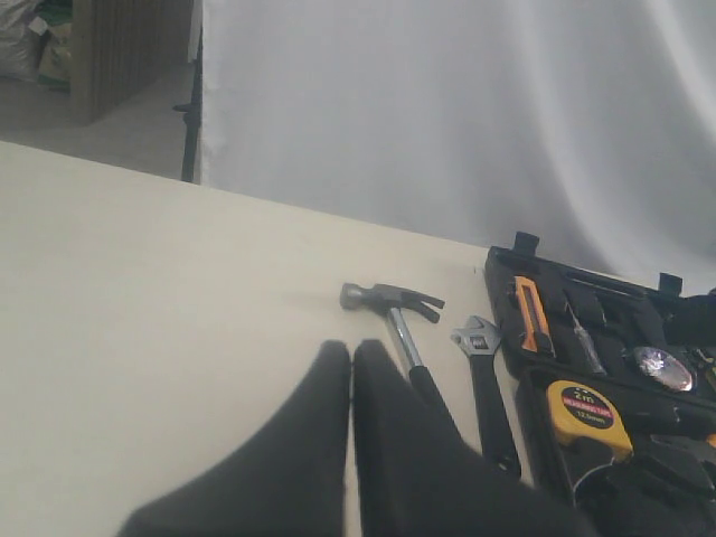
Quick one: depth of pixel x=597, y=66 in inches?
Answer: 25.4 inches.
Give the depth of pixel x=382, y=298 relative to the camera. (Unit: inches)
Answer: 16.8 inches.
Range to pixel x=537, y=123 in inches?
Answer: 26.7 inches.
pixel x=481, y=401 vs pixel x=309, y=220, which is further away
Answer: Pixel x=309, y=220.
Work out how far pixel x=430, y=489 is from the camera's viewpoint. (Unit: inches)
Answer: 2.4 inches.
